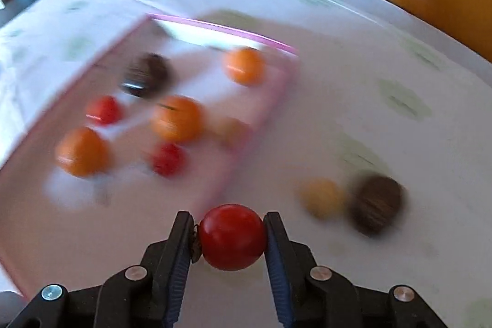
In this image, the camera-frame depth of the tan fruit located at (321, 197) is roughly 17.2 cm.
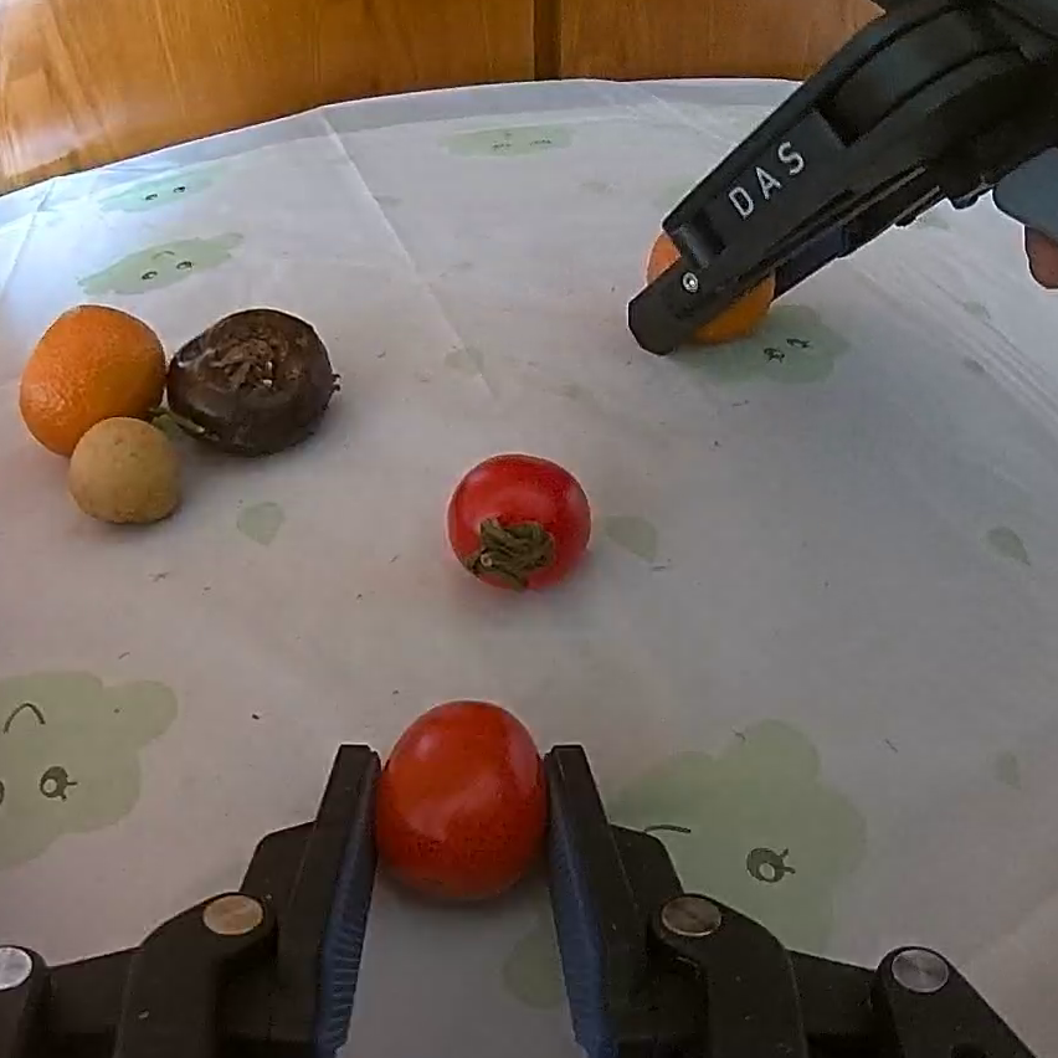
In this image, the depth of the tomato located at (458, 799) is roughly 10.0 cm.
